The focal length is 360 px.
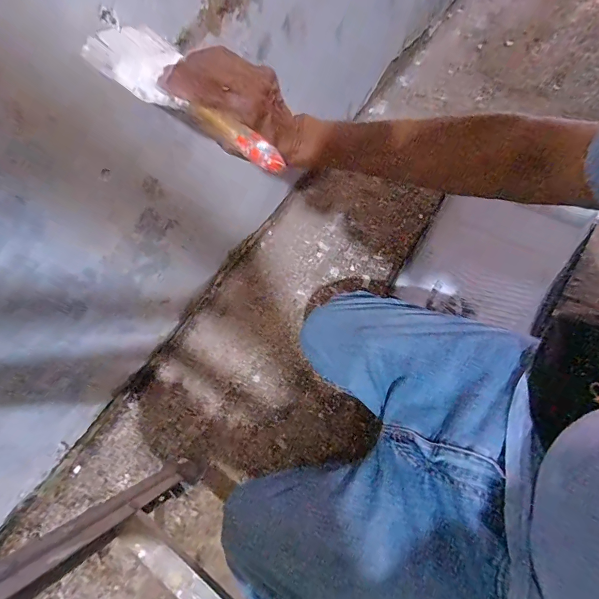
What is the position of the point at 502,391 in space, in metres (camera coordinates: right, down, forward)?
(0.225, 0.101, 0.399)

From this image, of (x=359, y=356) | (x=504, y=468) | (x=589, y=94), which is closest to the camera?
(x=504, y=468)

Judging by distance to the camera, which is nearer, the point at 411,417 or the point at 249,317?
the point at 411,417

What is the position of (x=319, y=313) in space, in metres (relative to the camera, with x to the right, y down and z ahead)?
(0.032, 0.022, 0.575)

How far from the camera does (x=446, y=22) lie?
1.07m

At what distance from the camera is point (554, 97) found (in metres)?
0.95

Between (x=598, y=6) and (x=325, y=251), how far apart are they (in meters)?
1.16

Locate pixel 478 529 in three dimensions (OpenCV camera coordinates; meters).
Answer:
(0.173, 0.222, 0.348)

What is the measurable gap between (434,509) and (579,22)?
54.54 inches

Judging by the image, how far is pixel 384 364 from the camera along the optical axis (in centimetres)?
47.0

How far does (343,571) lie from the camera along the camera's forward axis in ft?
1.27

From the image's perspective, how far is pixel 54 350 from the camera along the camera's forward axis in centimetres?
47.6

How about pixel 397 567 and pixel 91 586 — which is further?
pixel 91 586

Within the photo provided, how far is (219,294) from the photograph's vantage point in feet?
2.49

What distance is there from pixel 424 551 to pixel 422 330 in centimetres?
24.2

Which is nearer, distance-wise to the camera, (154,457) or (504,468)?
(504,468)

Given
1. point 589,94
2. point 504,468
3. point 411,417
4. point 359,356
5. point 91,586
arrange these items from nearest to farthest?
1. point 504,468
2. point 411,417
3. point 359,356
4. point 91,586
5. point 589,94

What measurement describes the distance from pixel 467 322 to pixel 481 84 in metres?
0.82

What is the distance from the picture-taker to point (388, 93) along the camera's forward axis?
976 mm

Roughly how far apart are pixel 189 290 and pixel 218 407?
0.23 meters

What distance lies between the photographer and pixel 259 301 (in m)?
0.77

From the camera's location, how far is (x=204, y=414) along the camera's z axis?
69.0cm

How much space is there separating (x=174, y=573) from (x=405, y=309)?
0.45 meters
